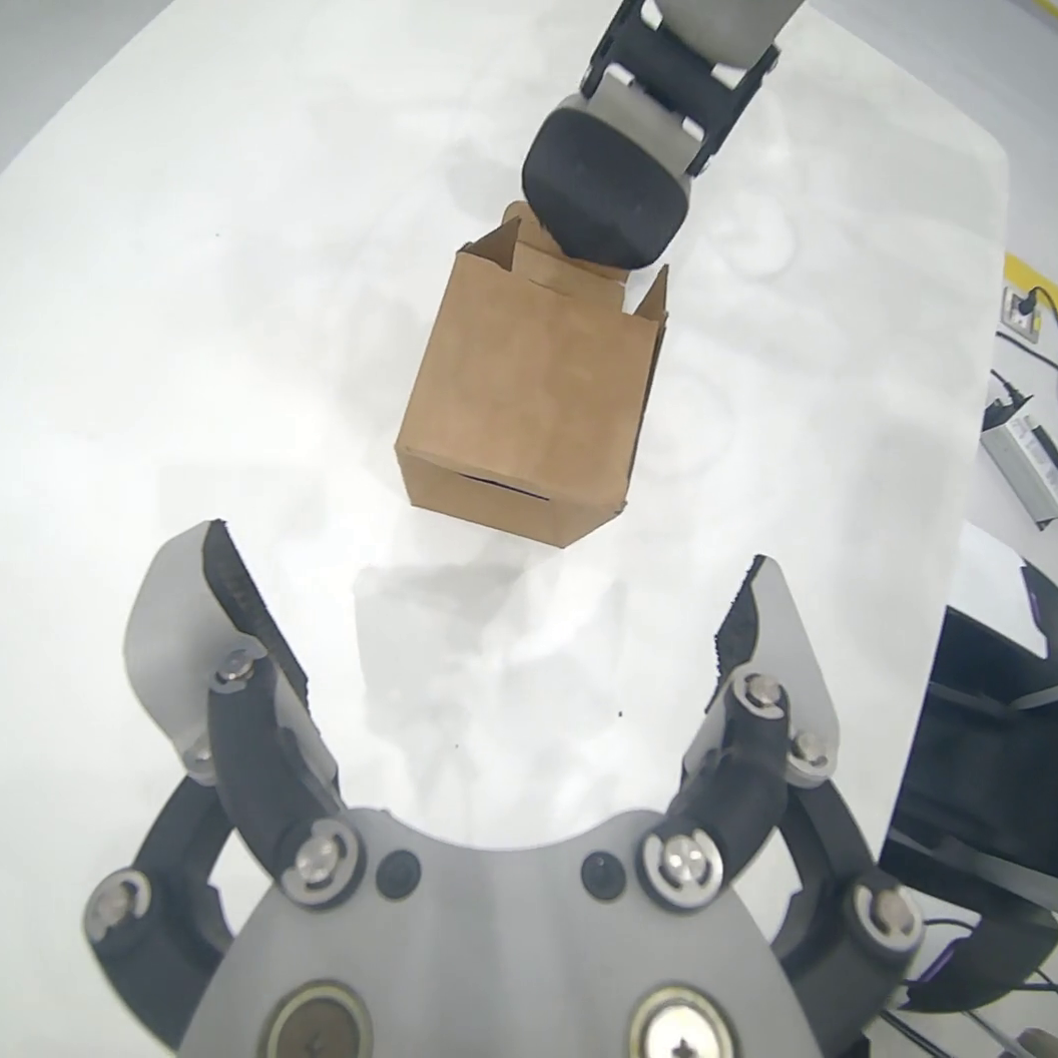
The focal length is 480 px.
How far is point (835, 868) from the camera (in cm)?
6.9
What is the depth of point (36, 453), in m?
0.21
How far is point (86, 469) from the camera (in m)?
0.21
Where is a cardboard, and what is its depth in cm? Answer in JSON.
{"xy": [533, 384], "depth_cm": 17.0}
